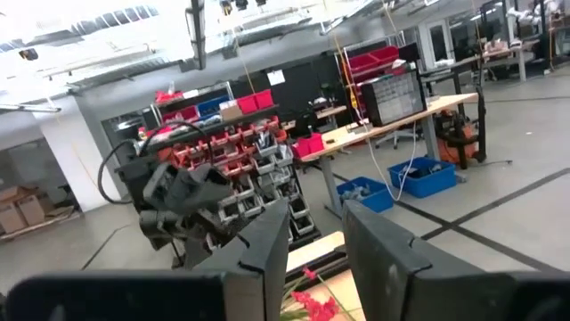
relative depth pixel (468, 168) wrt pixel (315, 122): -1.56 m
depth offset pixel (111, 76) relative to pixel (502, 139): 1.27 m
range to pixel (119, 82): 4.81 m
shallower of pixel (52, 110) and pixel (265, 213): pixel (265, 213)
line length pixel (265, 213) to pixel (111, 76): 5.54 m
